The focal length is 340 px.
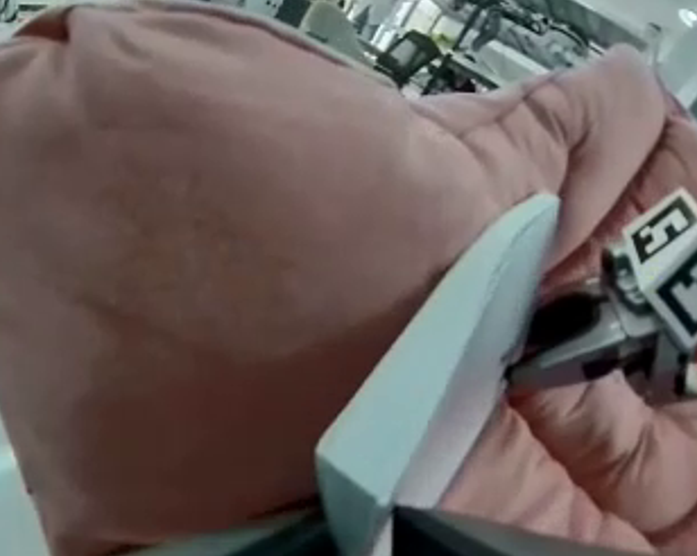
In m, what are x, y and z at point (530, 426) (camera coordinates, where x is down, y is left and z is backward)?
(0.155, -0.200, -0.320)

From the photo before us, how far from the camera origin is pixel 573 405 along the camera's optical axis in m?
0.317

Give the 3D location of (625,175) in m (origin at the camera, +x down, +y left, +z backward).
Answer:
(-0.135, -0.321, -0.340)

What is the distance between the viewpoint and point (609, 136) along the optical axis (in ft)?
1.062

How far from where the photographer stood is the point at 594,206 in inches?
13.12

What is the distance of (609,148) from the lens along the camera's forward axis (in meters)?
0.326

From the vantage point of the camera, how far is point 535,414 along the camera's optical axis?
320 millimetres

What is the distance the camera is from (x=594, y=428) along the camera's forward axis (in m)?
0.302

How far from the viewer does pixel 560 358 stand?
0.809 feet

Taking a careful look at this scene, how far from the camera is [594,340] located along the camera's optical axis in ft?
0.775

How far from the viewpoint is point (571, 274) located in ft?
1.211

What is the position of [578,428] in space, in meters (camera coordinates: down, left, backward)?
(0.155, -0.254, -0.307)
